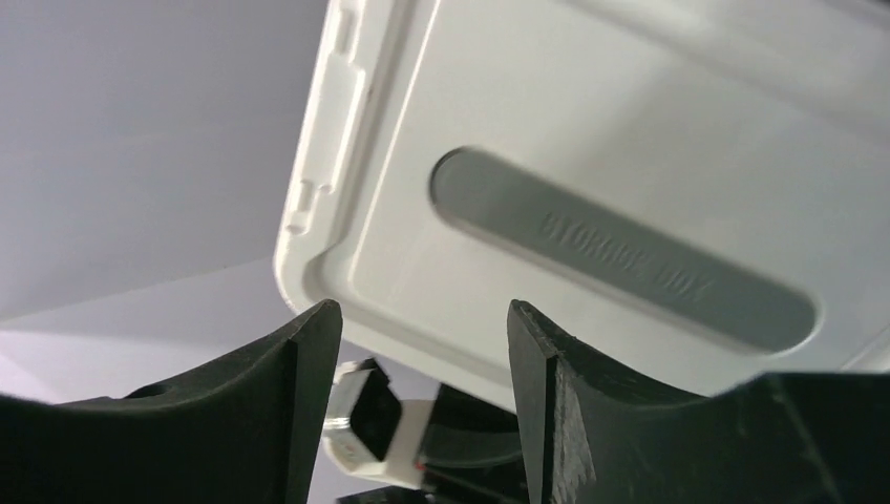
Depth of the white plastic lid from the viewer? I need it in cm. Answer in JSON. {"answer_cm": 17.8}
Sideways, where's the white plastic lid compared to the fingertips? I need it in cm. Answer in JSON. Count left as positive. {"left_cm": -9.9}
